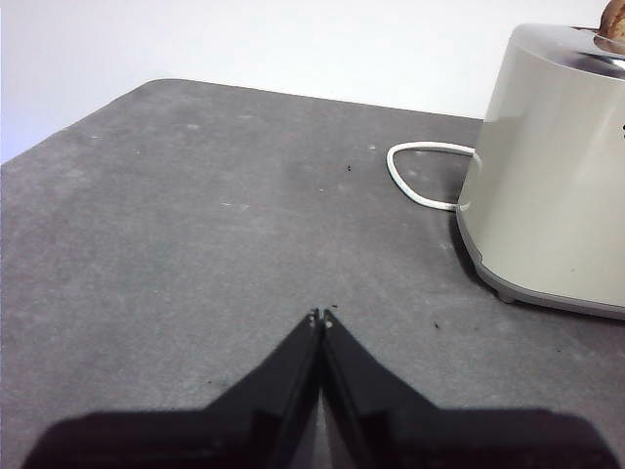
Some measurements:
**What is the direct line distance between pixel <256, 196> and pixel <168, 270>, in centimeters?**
Approximately 14 cm.

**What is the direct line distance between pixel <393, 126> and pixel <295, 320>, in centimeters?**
Approximately 45 cm.

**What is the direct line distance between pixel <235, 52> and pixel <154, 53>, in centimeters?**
Approximately 14 cm.

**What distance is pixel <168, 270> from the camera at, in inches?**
About 13 in.

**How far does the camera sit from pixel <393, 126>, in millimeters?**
The depth is 676 mm.

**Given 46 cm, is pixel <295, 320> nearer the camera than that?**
yes

